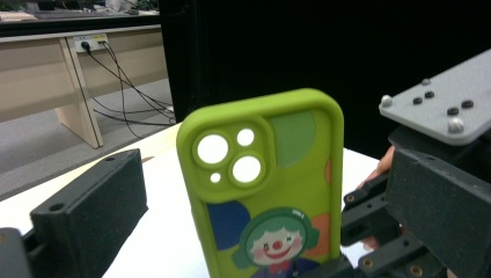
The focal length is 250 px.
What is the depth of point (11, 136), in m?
1.73
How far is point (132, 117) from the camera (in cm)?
195.8
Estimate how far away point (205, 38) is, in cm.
129.3
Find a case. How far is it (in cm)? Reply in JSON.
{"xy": [272, 191], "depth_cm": 12.0}
